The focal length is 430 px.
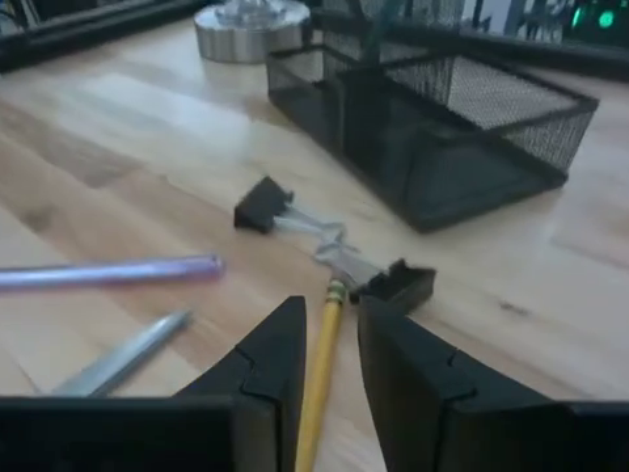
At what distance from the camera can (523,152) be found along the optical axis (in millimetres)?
224

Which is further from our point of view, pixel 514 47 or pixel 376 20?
pixel 514 47

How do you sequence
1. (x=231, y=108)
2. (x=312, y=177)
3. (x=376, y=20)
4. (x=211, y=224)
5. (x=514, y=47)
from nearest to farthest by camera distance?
(x=211, y=224) → (x=312, y=177) → (x=376, y=20) → (x=231, y=108) → (x=514, y=47)

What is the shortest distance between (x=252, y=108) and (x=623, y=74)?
31.4 centimetres

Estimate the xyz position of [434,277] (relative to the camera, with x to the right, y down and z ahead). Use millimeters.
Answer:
(51, 18, 183)

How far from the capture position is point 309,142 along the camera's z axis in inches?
11.92

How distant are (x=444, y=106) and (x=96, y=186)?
25.0cm

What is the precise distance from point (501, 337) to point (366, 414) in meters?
0.07

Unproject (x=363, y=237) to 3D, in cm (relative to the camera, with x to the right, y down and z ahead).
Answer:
(2.5, 0.1, 22.2)

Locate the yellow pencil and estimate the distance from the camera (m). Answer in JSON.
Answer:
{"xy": [319, 365], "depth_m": 0.161}

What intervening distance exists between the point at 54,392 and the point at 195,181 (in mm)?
147

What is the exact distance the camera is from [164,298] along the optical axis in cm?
19.0

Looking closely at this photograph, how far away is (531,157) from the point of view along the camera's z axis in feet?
0.76

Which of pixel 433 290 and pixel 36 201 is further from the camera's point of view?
pixel 36 201

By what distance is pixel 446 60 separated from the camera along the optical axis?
29.4 cm

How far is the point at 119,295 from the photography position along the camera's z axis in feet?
0.63

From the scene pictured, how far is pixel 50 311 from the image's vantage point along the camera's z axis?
0.18m

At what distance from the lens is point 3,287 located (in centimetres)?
19.4
